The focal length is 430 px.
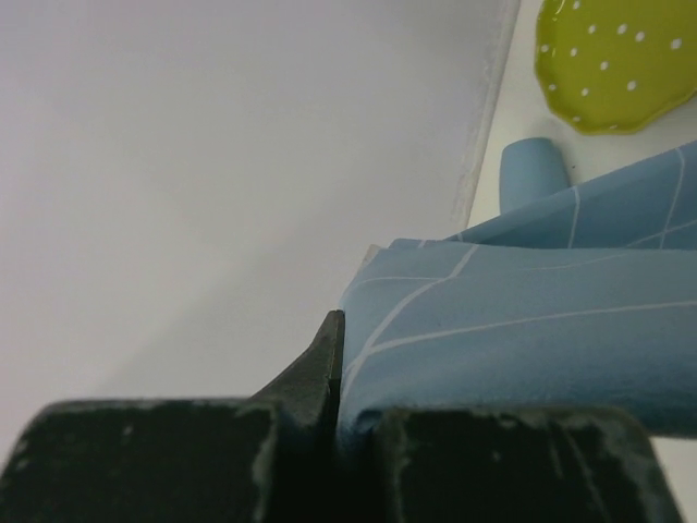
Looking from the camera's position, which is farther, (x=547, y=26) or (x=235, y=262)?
(x=235, y=262)

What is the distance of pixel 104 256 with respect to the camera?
48.9cm

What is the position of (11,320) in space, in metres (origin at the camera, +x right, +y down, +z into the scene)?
(-0.403, 0.071, 0.493)

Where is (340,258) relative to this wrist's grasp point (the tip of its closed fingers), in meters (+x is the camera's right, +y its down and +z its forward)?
(-0.019, -0.022, 0.464)

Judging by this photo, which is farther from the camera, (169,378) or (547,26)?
(169,378)

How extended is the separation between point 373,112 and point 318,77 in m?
0.080

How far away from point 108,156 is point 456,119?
0.415m

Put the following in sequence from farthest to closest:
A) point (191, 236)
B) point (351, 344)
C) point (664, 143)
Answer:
point (191, 236) > point (664, 143) > point (351, 344)

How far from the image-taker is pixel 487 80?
1.769 ft

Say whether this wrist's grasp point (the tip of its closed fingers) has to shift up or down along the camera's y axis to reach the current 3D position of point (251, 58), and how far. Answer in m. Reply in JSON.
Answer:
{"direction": "up", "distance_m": 0.227}

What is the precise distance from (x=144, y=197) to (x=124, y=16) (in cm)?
17.7

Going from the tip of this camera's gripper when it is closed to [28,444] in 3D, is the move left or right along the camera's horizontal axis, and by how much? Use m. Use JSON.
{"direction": "left", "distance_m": 0.022}

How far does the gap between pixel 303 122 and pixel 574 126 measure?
0.288 meters

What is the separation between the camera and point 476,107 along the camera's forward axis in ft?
1.825

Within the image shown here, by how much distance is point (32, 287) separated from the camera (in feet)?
1.574

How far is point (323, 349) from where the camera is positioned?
104 mm

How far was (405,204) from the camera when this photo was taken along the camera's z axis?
0.602 m

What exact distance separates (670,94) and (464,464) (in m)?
0.424

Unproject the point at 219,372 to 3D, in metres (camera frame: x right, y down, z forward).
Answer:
(-0.208, 0.170, 0.648)

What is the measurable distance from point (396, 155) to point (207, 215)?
0.820ft

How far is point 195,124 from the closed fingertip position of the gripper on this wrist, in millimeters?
379

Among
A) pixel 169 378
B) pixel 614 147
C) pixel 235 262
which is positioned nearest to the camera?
pixel 614 147

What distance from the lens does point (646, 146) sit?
0.376m

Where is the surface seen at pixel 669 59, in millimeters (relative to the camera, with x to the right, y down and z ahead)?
(255, -163, 341)

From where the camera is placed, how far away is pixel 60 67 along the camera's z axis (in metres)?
0.383

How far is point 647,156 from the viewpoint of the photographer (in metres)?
0.376

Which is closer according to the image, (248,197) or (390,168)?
(248,197)
